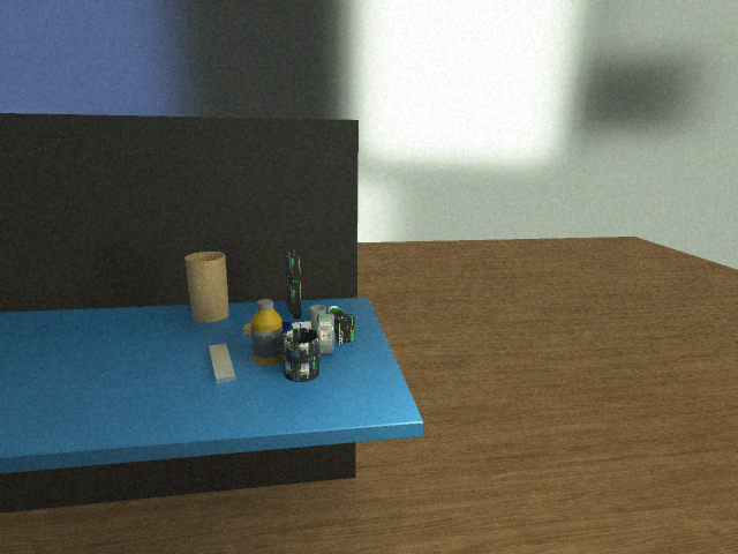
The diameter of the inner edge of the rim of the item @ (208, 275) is 8cm.
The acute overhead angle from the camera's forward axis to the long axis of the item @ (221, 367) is 23°.
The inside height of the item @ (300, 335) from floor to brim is 7cm.
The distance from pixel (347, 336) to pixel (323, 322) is 10cm.
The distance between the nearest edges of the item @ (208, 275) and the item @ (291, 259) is 15cm.
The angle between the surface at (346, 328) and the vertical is 0°.
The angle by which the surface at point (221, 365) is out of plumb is 90°.
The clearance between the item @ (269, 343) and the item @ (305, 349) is 3cm.
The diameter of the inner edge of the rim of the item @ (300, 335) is 6cm.
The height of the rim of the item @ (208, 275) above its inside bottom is 15cm.
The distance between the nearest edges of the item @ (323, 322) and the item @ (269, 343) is 7cm.
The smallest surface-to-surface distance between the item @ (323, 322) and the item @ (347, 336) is 1cm.
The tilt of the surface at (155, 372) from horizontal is 0°.
